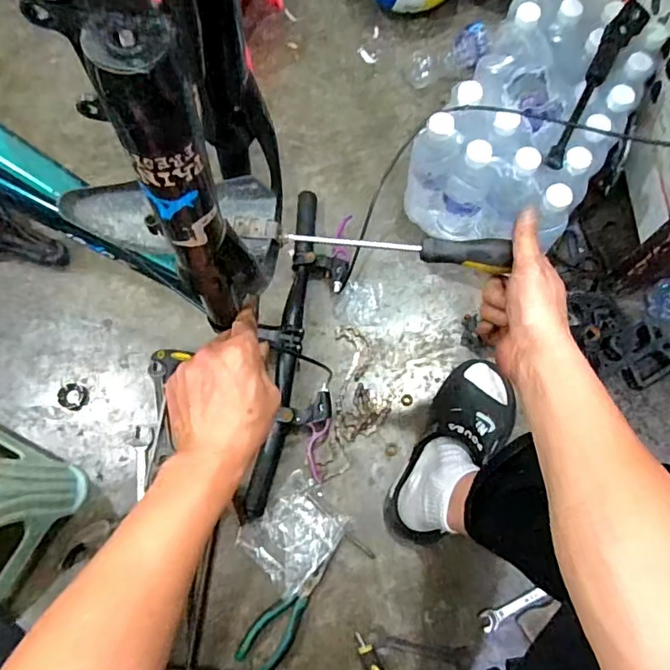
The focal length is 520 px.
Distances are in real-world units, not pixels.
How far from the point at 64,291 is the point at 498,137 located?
2.344ft

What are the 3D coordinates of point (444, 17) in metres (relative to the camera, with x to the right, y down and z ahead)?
(0.212, -0.611, 1.018)

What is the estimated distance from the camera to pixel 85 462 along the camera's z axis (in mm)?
789

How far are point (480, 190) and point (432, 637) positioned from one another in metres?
0.61

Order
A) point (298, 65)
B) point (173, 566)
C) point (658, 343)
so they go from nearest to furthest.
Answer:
point (173, 566), point (658, 343), point (298, 65)

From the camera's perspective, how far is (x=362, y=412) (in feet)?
2.57

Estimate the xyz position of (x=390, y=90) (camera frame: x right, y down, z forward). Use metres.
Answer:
(0.103, -0.447, 0.966)

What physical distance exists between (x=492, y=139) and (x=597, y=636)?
60.2 cm

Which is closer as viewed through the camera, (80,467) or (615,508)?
(615,508)

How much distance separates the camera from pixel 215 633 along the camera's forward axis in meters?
0.70

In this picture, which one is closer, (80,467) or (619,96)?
(619,96)

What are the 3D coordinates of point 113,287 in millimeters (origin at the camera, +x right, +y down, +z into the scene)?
(-363, -78, 876)

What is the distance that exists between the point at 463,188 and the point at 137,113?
579 mm

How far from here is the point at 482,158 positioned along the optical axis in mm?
681

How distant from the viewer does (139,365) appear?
2.728ft

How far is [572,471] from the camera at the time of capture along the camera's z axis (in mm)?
325

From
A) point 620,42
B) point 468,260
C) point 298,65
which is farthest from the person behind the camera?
point 298,65

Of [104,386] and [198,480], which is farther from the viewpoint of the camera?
[104,386]

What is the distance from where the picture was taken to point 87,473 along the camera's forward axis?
783 millimetres

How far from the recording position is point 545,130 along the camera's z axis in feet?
2.26

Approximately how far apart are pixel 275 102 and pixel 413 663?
3.010 feet

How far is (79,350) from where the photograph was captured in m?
0.85

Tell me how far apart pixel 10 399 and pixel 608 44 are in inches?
39.79
